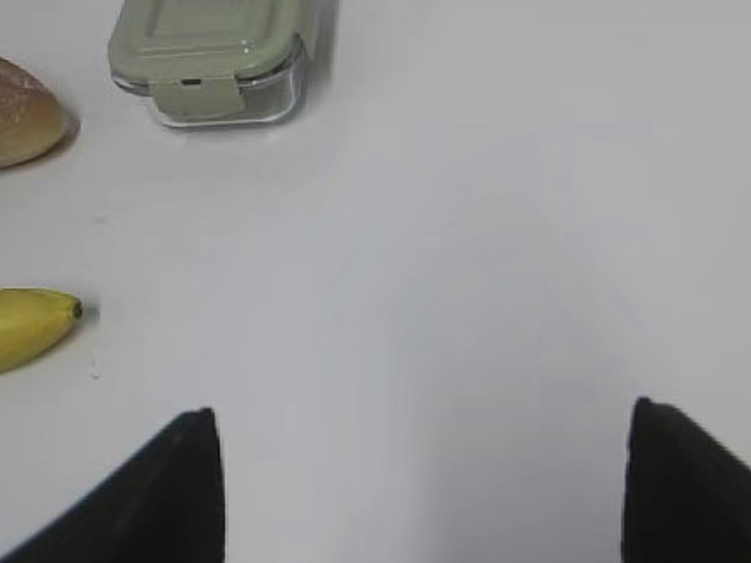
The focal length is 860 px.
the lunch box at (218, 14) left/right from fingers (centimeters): 10 to the left
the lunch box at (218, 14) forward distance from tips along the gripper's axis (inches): 15
